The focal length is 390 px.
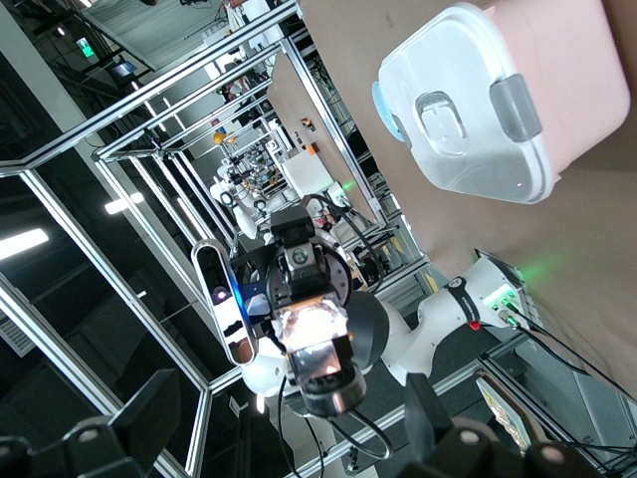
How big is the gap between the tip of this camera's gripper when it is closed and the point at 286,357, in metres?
0.197

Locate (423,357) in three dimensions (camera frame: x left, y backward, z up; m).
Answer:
(-0.263, -0.984, -0.298)

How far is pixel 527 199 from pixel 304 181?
2344mm

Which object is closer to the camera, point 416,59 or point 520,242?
point 416,59

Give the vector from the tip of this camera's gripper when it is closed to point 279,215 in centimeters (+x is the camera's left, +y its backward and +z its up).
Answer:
(2.8, -19.3, 8.3)

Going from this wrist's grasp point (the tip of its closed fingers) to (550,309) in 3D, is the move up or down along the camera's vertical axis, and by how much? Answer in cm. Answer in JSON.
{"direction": "down", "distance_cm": 9.7}

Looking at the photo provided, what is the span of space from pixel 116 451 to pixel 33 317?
1.177 m

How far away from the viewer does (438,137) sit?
55.2cm

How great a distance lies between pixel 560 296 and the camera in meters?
0.798

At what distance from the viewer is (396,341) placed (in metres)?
0.999

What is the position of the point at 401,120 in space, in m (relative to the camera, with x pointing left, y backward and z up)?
(-0.135, -0.642, 0.200)

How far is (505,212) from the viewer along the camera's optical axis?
2.696ft

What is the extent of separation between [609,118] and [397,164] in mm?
952

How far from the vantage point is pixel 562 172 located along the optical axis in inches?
23.13

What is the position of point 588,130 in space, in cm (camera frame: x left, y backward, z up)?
(-28.4, -40.5, 11.6)

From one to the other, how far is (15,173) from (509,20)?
1.619m

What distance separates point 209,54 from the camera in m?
1.560

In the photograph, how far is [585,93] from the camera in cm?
39.6

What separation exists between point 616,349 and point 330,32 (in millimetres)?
1134

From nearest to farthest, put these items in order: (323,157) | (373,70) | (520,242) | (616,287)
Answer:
(616,287), (520,242), (373,70), (323,157)

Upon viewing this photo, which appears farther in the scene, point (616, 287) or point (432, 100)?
point (616, 287)

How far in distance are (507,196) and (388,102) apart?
0.272m

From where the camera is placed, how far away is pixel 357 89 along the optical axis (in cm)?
129.9

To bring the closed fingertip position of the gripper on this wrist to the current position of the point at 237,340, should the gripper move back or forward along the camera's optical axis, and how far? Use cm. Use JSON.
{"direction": "forward", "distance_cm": 19.8}

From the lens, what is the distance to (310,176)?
2727 millimetres

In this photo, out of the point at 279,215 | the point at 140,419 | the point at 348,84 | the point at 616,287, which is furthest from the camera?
the point at 348,84

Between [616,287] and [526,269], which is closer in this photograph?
[616,287]
